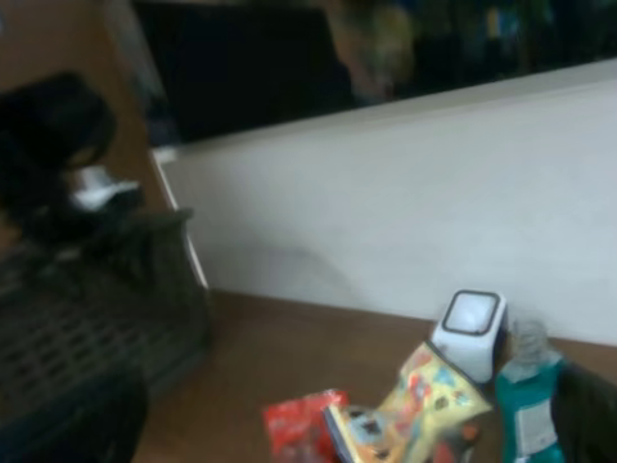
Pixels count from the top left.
For alignment with the white printed label, how should the TCP move across and up or down in its own frame, in m?

Roughly 0.184m to the right and 0.274m down.

How far am I from the bottle, measured at the fingertips, in m?

Something like 0.343m.

Would a 0.1m advance of the TCP along its approach vector fall short of the white printed label?

yes

